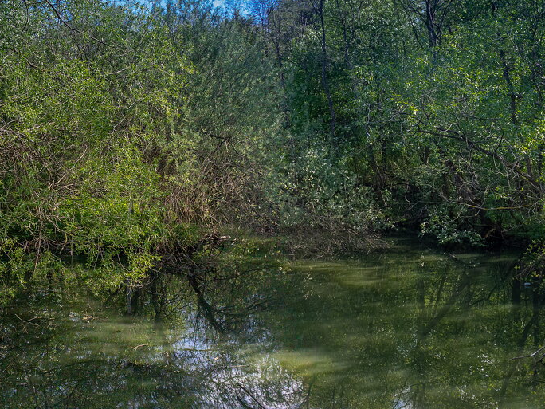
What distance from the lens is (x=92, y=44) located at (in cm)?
1418

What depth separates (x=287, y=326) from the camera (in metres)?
12.1

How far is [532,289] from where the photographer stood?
568 inches

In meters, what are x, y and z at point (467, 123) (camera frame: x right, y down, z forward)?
(2.87, -1.20, 9.86)

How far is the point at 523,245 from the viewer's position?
19.0 meters

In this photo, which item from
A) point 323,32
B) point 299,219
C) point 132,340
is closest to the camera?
point 132,340

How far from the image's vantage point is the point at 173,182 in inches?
634

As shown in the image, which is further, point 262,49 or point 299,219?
point 262,49

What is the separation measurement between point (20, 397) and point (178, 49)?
31.6ft

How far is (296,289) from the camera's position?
595 inches

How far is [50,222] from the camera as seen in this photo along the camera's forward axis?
479 inches

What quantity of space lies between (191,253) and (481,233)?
8399 mm

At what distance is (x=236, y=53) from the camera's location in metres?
19.3

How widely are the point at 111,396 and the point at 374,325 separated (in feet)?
16.7

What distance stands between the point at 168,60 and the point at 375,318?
6623 millimetres

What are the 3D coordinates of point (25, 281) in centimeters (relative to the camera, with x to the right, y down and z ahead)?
(-501, 160, 1443)

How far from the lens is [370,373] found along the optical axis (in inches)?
378

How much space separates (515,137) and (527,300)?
5.60m

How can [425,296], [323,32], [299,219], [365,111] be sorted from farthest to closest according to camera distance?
[323,32], [365,111], [299,219], [425,296]

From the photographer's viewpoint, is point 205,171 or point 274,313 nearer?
point 274,313

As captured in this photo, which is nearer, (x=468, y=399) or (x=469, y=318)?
(x=468, y=399)

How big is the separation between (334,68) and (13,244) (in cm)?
1648

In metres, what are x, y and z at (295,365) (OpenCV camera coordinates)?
(0.34, 2.38, 9.96)
